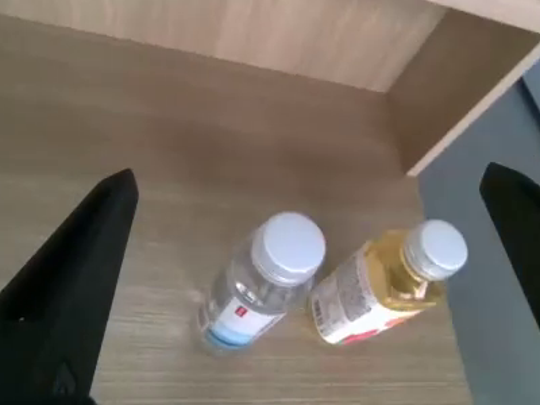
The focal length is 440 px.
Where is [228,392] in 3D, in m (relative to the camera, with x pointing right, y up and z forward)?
(-0.036, -0.166, 0.384)

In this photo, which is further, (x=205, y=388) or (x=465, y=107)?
(x=465, y=107)

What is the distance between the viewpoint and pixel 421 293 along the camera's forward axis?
0.32 m

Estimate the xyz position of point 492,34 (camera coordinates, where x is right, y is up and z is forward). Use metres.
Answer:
(0.234, 0.177, 0.462)

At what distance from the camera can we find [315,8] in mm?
512

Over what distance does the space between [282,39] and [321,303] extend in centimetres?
32.6

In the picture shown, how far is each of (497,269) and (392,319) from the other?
4.785 feet

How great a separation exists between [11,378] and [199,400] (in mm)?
339

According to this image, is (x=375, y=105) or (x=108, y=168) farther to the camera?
(x=375, y=105)

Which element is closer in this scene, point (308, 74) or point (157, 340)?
point (157, 340)

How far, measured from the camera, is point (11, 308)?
0.08 meters

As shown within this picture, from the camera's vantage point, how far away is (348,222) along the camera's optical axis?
20.43 inches

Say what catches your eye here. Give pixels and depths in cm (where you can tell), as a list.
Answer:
- end panel (477, 92): 47.7 cm
- clear bottle (254, 284)
- yellow bottle (393, 288): 32.6 cm

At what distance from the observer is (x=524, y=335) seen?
1517mm

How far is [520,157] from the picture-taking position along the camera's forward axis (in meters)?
1.95

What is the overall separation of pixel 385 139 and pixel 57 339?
57.5 cm

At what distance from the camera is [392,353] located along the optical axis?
1.489 feet

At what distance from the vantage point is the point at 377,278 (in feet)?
1.09
